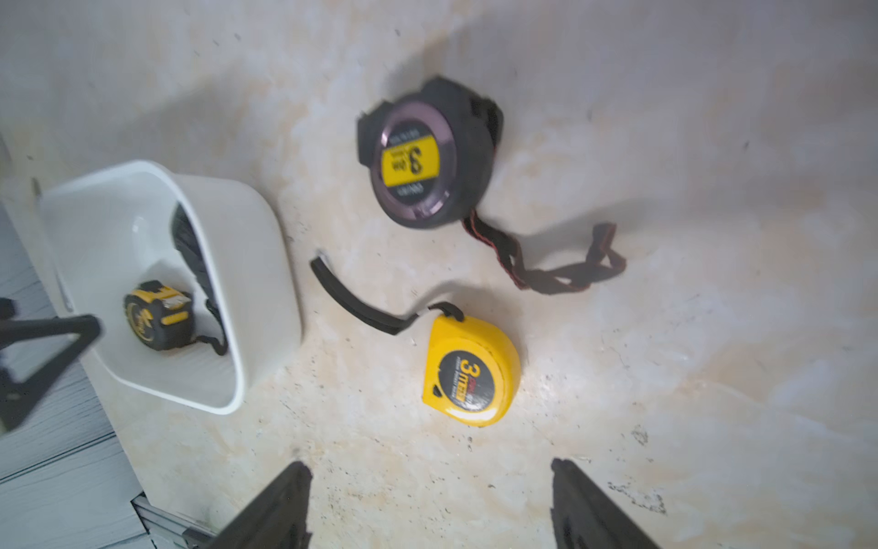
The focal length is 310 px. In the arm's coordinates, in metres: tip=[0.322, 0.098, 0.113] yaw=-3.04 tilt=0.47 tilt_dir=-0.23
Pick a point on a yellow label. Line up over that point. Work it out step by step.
Yellow label: pixel (409, 161)
Where the gripper would land: (501, 348)
Error right in the image ~ -0.044 m
Error up in the image ~ 0.087 m
Image right, in the arm's axes = (cos(yaw), sin(yaw)) = (cos(-3.04), sin(-3.04)) = (-0.995, -0.101)
Image up, in the arm's axes = (-sin(yaw), cos(yaw)) = (0.101, -0.995)
Move = error right * image right + error up * image up = -0.044 * (-0.995, -0.101) + 0.087 * (0.101, -0.995) = (0.053, -0.082) m
Goal = tip + move = (0.322, 0.098) + (0.053, -0.082) = (0.375, 0.016) m
Distance to move = sqrt(0.053**2 + (-0.082)**2) = 0.098 m
Lined up to begin with (within 0.02 m)? 0.098 >= 0.02, so no
